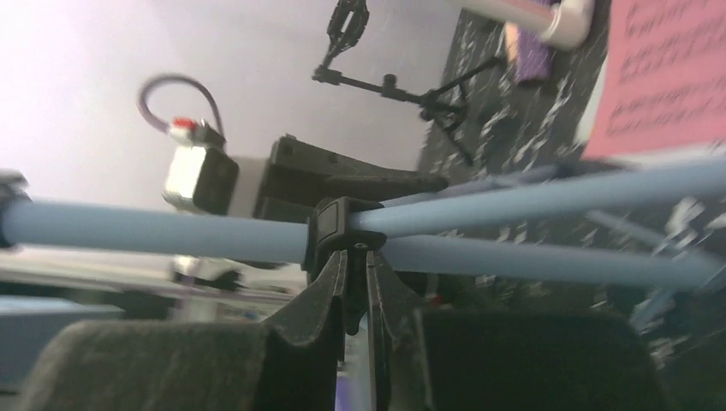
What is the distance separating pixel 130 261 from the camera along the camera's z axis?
2.797 feet

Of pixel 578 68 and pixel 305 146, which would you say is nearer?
pixel 305 146

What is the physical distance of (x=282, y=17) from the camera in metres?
0.74

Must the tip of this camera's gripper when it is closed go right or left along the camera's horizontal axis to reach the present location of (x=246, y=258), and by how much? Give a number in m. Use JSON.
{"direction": "left", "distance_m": 0.049}

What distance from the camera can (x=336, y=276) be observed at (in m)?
0.11

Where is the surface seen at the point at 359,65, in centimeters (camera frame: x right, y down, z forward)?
(-1.0, -31.1, 80.0)

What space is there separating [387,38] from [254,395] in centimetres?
85.2

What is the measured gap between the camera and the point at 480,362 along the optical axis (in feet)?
0.10

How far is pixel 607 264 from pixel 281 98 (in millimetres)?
721

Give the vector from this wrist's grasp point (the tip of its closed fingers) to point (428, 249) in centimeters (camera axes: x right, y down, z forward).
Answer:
(3.3, 0.0, 2.9)

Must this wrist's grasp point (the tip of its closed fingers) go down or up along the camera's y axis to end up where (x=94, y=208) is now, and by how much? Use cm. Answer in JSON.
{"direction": "up", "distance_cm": 1.9}

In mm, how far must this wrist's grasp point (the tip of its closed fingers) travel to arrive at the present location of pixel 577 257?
130

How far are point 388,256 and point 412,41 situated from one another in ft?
2.44

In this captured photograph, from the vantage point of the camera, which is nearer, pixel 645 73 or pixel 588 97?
pixel 645 73

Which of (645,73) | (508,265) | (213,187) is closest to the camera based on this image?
(508,265)

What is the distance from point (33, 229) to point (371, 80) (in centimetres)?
74.6

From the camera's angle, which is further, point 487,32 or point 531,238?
point 487,32

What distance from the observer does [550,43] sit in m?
0.41

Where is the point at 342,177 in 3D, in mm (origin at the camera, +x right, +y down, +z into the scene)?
(-15, -22, 260)

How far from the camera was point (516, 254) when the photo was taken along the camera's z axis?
190 millimetres

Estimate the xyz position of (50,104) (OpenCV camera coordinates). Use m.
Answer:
(-0.621, -0.207, 0.728)

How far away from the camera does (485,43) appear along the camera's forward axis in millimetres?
620

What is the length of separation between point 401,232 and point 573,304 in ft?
0.98

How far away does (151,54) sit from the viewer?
0.73 meters

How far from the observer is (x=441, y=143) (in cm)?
72.8

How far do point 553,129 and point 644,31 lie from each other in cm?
12.3

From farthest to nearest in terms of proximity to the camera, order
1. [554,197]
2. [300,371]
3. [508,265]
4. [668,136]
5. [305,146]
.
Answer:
1. [668,136]
2. [305,146]
3. [508,265]
4. [554,197]
5. [300,371]
